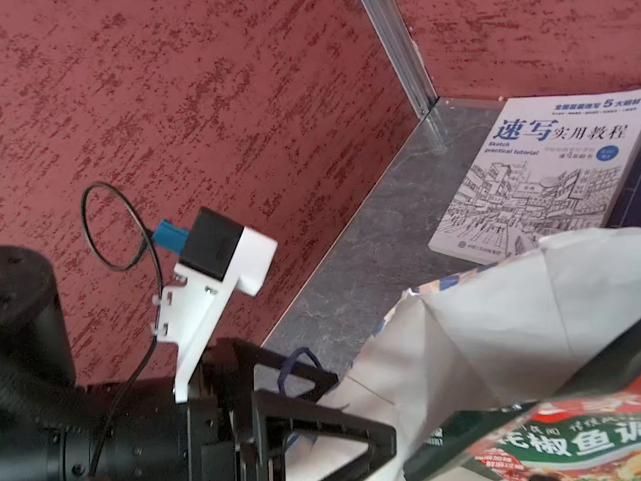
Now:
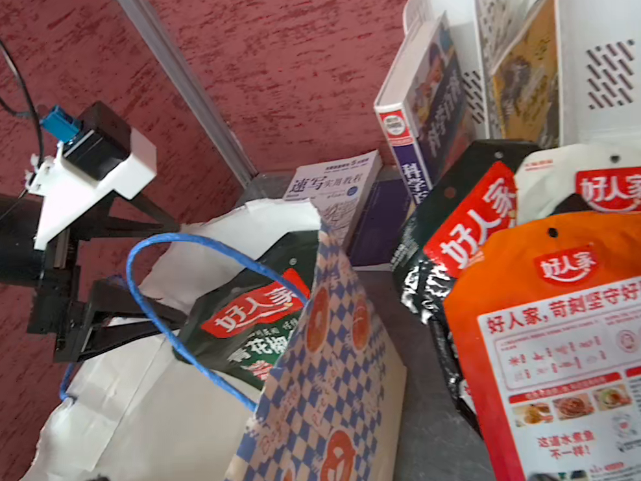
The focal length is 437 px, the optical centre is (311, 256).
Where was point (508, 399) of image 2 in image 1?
out of view
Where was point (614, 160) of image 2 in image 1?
out of view
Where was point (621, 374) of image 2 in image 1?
out of view
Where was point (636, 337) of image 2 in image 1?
out of view
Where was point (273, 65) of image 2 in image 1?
out of view
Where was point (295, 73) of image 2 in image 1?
out of view
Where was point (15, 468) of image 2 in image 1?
hidden
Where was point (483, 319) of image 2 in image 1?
out of view
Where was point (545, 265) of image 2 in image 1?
out of view
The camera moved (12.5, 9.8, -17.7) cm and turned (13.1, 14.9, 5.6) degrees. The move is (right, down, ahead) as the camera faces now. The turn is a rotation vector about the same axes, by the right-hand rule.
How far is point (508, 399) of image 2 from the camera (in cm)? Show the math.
Match in image 1: out of view, so can't triangulate
Estimated depth ≈ 32.6 cm
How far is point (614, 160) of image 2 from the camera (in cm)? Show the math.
Match in image 1: out of view, so can't triangulate
Estimated depth ≈ 37.8 cm
